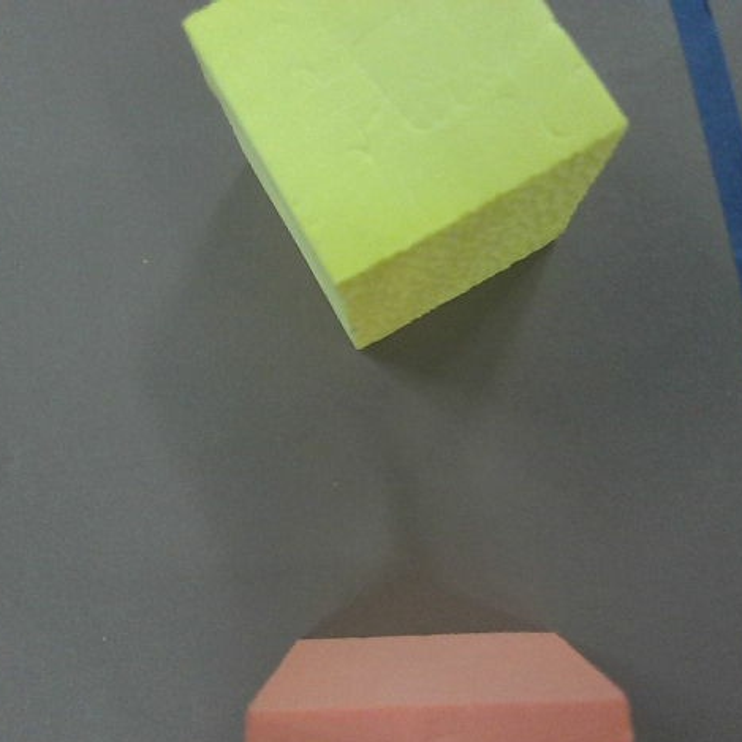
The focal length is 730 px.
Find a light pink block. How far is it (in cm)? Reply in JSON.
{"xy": [488, 695], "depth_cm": 12.1}
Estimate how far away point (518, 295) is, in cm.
19.0
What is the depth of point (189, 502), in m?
0.190
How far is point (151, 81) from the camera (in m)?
0.208
